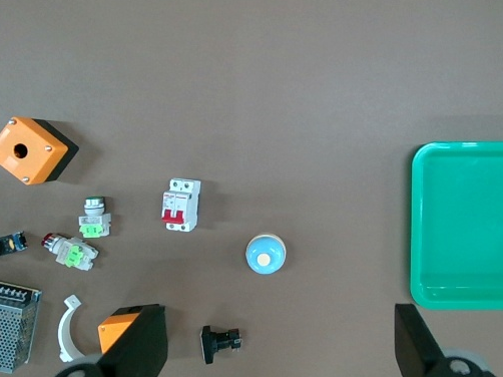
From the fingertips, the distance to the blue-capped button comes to 17.3 inches.
